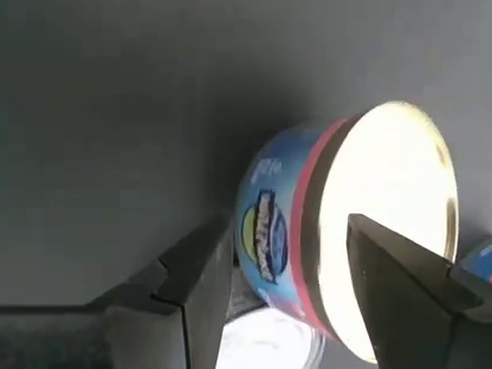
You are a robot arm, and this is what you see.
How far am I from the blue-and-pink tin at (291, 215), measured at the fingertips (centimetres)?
0.9 centimetres
